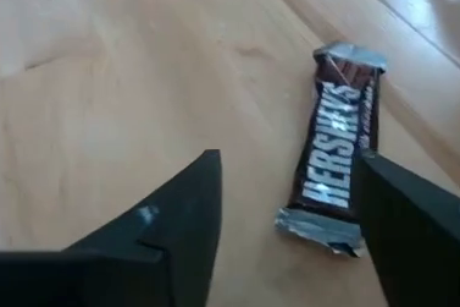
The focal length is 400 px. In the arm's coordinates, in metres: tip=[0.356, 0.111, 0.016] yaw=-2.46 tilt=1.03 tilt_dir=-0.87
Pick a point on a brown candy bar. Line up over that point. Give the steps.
Brown candy bar: pixel (334, 152)
Where the gripper would land: (295, 197)
Error right in the picture ≈ 0.015 m
Error up in the picture ≈ 0.016 m
Picture right, in the arm's axes = (cos(yaw), sin(yaw)) = (cos(-2.46), sin(-2.46)) = (-0.777, -0.630)
Picture up, in the arm's axes = (-sin(yaw), cos(yaw)) = (0.630, -0.777)
Move = error right · picture right + error up · picture up = 0.015 · (-0.777, -0.630) + 0.016 · (0.630, -0.777) = (-0.002, -0.022) m
New position = tip + move = (0.356, 0.111) + (-0.002, -0.022) = (0.354, 0.089) m
Distance to move = √((-0.002)² + (-0.022)²) = 0.022 m
Lined up already (within 0.02 m)? 0.022 ≥ 0.02, so no
